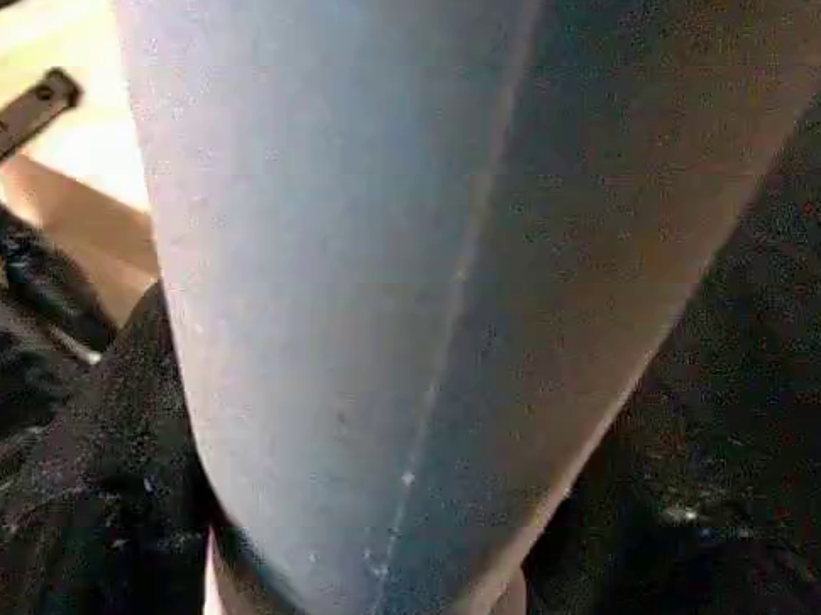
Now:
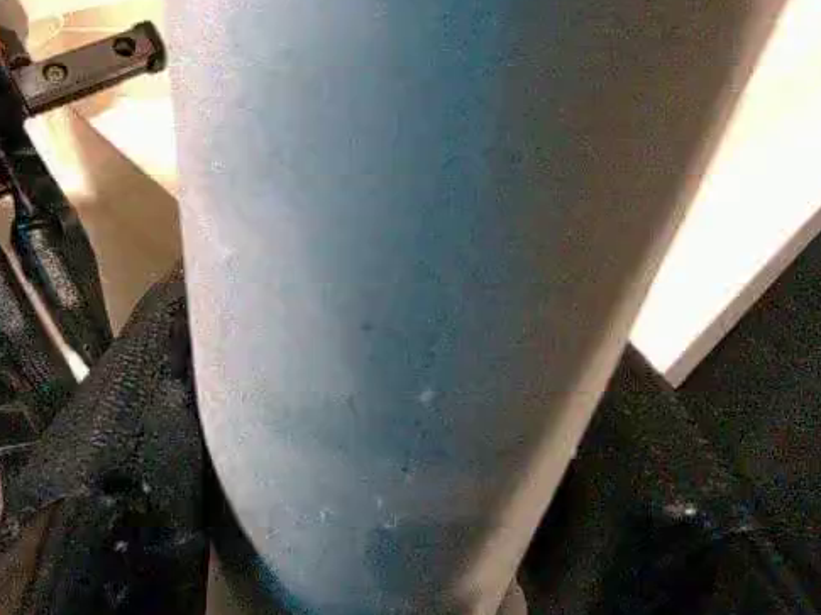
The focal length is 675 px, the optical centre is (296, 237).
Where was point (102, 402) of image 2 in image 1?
on the gripper
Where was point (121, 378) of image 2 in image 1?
on the gripper
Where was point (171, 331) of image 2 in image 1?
on the gripper
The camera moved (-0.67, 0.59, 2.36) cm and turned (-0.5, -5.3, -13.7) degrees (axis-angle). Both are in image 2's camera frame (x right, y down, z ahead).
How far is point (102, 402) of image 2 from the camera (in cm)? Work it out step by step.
In image 1: it moves with the camera, so can't triangulate
Depth ≈ 7.1 cm
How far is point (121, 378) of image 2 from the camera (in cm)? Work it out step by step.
In image 1: it moves with the camera, so can't triangulate
Depth ≈ 7.4 cm
